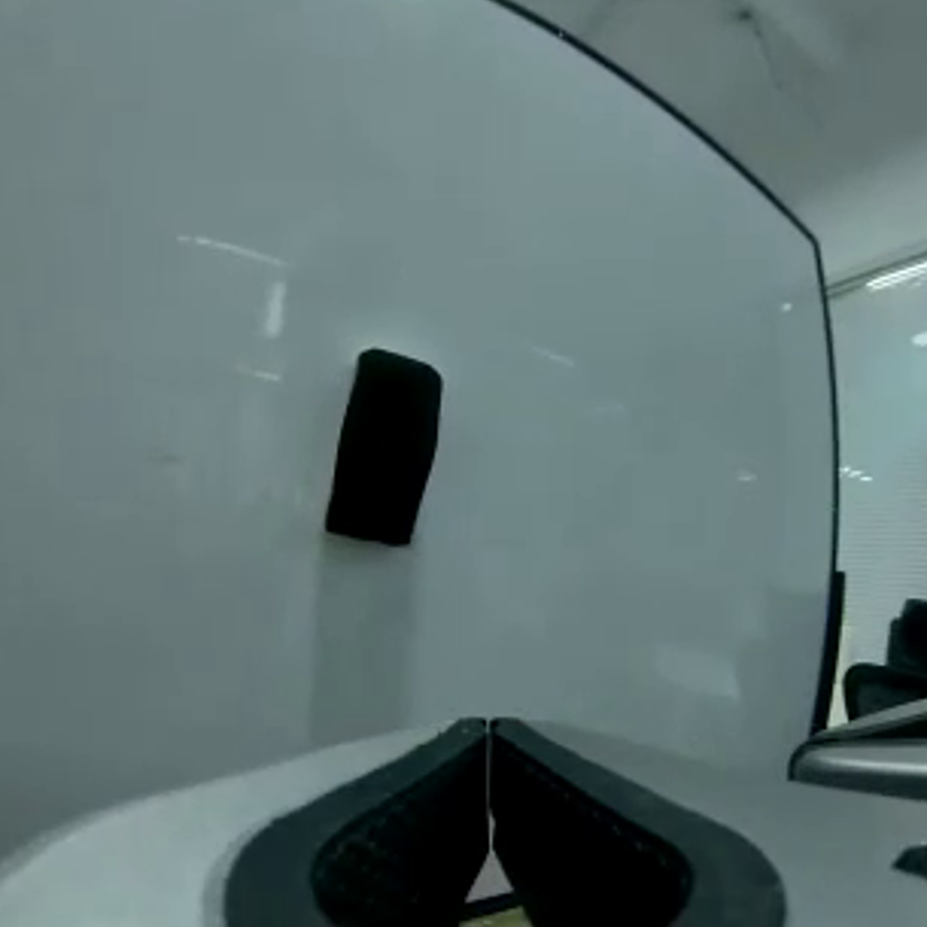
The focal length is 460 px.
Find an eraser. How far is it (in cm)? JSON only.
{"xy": [387, 451], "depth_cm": 25.8}
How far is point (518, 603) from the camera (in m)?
0.318
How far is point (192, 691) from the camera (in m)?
0.220
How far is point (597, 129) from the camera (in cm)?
38.6
